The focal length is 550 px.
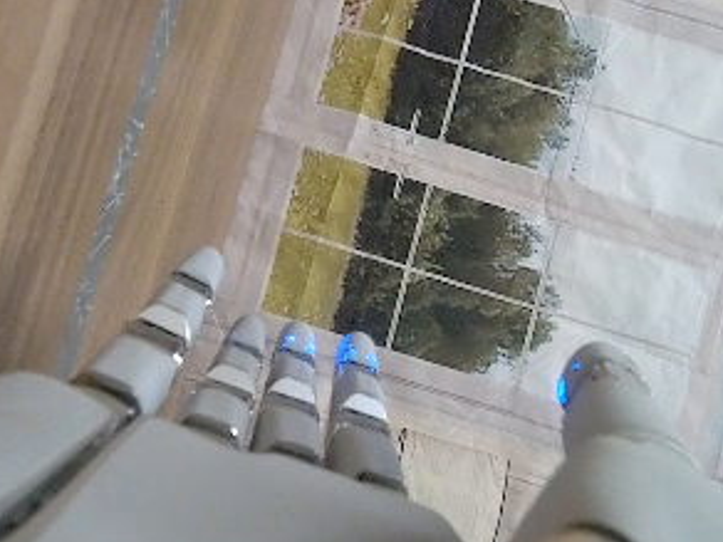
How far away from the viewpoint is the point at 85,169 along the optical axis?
0.752 feet

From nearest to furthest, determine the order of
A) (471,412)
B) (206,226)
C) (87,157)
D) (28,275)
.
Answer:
(28,275) → (87,157) → (206,226) → (471,412)

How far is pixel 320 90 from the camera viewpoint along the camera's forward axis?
21.49 inches

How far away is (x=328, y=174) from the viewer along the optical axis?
0.537 meters

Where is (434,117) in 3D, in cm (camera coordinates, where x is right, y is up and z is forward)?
(7.0, 13.5, 55.1)

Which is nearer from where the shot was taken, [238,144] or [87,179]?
[87,179]

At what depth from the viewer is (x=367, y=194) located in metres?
0.538

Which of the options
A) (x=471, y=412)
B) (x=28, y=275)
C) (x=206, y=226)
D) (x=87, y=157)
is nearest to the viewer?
(x=28, y=275)

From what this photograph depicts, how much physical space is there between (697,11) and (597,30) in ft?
0.326

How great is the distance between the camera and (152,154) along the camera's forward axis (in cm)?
29.5

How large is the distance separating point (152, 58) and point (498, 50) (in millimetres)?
391

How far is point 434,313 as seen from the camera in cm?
53.0

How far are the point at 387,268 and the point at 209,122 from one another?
0.716 ft

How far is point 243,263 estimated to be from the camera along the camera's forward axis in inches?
20.54

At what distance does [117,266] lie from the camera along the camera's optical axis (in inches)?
11.31

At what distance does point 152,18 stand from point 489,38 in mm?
391

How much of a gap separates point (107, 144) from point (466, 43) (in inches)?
16.26

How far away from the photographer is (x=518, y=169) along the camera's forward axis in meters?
0.550

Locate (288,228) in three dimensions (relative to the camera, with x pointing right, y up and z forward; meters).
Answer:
(-0.070, 0.035, 0.529)

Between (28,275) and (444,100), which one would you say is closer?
(28,275)

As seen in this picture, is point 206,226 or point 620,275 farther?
point 620,275

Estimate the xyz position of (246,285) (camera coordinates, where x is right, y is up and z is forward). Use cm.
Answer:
(-11.0, -1.4, 52.0)

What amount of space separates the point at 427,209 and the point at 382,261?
0.063m
